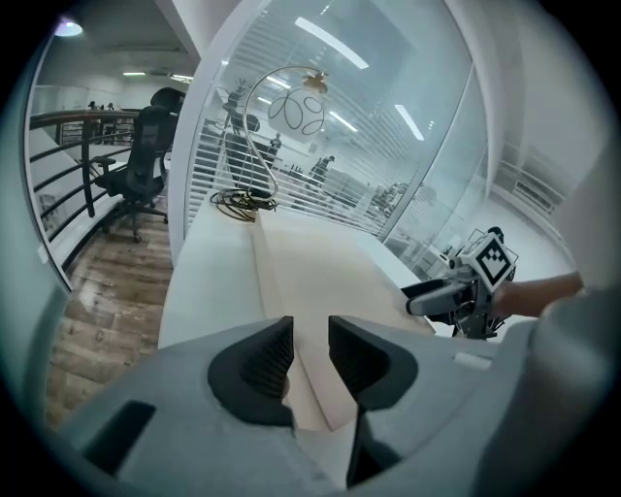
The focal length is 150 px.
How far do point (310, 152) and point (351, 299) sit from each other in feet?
1.628

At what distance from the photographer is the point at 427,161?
2.196ft

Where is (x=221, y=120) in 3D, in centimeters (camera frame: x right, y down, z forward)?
(-25.6, -35.9, 30.4)

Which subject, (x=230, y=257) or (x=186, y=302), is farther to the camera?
(x=230, y=257)

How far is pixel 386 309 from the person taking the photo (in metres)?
0.183

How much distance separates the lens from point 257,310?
6.99 inches

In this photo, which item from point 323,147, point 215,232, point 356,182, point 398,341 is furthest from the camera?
point 356,182

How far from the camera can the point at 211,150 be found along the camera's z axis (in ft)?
1.126

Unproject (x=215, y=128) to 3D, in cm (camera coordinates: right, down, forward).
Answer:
(-27.5, -33.9, 31.1)

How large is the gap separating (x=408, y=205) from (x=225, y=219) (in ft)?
3.223

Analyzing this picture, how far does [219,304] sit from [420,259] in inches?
79.51

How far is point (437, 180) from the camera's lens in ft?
2.582

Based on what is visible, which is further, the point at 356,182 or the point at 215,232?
the point at 356,182

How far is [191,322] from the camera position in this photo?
122 mm

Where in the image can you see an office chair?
[147, 154]

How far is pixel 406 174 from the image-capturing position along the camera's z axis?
0.682 m

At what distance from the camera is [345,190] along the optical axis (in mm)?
620
